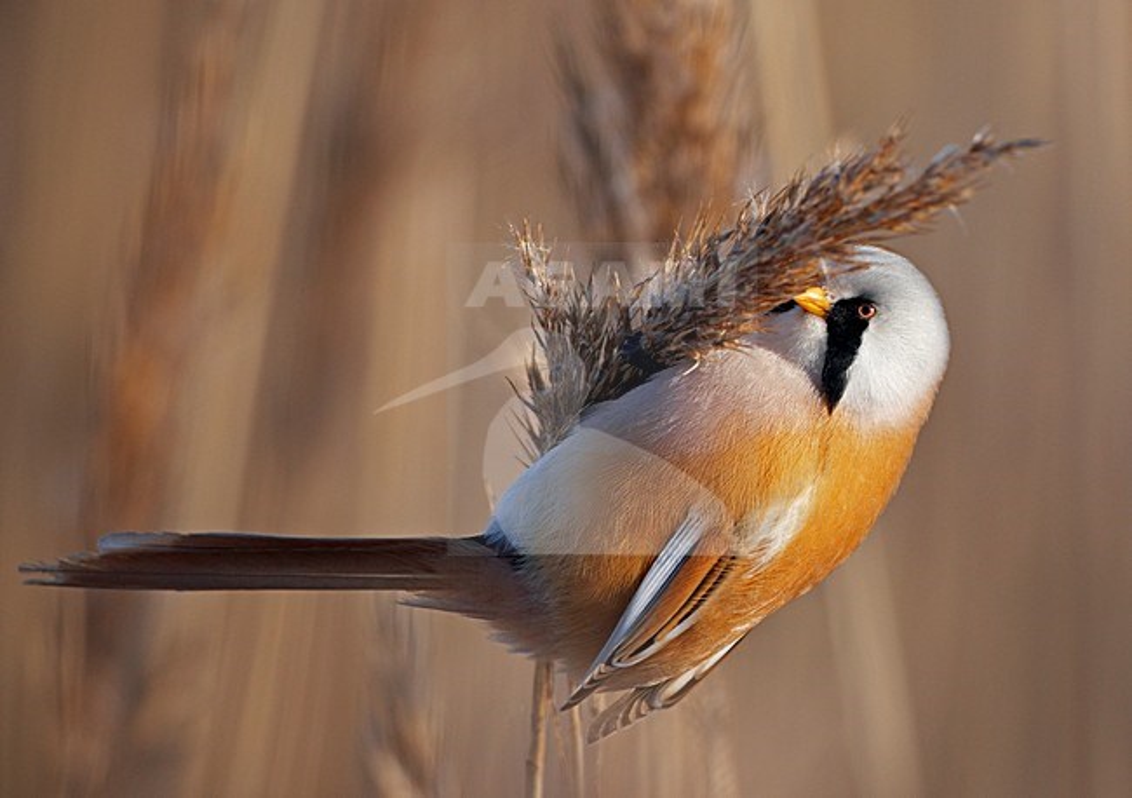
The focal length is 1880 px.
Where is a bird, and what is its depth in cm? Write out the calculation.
Location: (641, 504)
Opposite edges: (35, 581), (934, 399)
Span in pixels = sqrt((934 - 35)**2 + (581 - 399)**2) = 917 px
Actual span ~ 14.6 cm
Depth = focal length * actual span / span in pixels = 1880 * 14.6 / 917 = 29.9 cm
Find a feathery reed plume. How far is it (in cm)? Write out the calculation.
Location: (725, 276)
Opposite edges: (526, 375), (1028, 140)
Span in pixels = sqrt((1028 - 526)**2 + (375 - 140)**2) = 554 px
Actual span ~ 8.4 cm
Depth = focal length * actual span / span in pixels = 1880 * 8.4 / 554 = 28.5 cm
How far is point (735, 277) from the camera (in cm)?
28.1
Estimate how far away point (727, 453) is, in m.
0.299
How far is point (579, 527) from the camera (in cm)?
30.1
